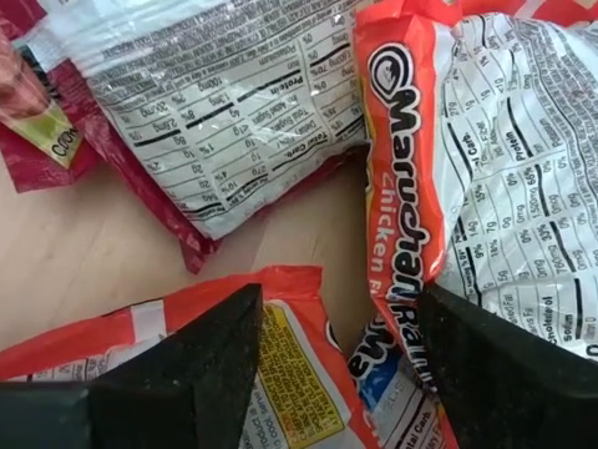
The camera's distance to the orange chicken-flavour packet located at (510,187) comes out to 4.3 inches.
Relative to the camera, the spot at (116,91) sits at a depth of 3.7 inches.
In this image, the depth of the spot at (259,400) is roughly 3.9 inches.
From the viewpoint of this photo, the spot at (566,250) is 4.2 inches away.
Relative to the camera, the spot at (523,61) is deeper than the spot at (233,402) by 1.5 inches.
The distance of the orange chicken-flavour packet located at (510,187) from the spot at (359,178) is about 2.0 inches.
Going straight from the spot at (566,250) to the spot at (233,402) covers 3.7 inches.
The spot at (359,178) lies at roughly 5.7 inches from the camera.
